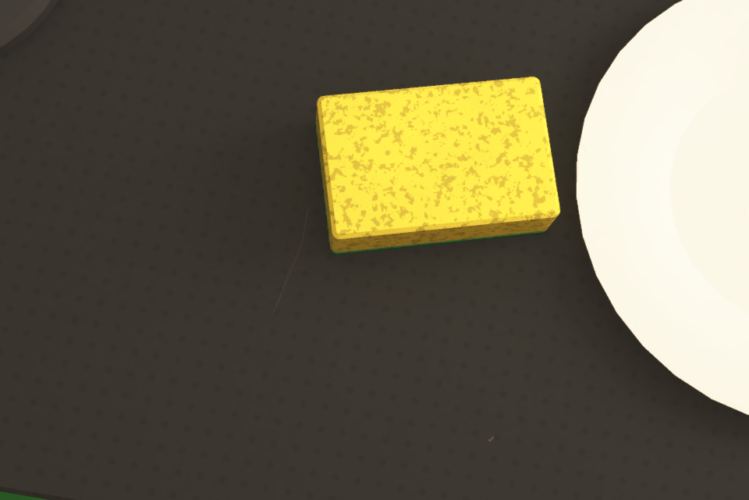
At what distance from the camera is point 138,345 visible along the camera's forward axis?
625mm

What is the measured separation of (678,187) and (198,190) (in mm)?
245

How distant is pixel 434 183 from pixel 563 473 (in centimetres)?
15.4

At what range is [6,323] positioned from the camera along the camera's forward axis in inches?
24.55

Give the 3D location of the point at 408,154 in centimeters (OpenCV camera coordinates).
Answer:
(1.6, -4.6, 61.8)

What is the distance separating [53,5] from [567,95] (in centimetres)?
26.9

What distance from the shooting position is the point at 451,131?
0.62 meters

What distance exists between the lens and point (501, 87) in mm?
629

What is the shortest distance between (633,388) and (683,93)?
156 millimetres

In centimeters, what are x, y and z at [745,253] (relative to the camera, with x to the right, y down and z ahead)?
(18.9, 0.2, 65.2)

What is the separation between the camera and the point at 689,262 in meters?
0.65

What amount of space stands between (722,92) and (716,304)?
0.373 ft

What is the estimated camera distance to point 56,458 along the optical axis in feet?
2.00

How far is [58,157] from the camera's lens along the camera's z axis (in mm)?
644

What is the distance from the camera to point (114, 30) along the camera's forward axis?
66.1cm

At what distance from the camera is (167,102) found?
2.147 feet

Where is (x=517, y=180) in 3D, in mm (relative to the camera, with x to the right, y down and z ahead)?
(69, -33, 618)

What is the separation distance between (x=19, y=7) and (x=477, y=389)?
297mm
